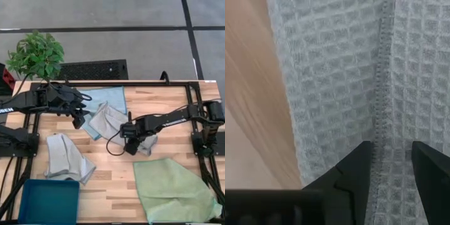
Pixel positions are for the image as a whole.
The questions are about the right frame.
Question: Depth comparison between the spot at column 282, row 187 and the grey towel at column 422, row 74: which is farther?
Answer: The spot at column 282, row 187 is deeper.

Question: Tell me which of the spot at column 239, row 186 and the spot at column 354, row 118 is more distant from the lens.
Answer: The farther one is the spot at column 239, row 186.

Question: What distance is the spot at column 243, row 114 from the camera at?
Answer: Around 12.6 centimeters.

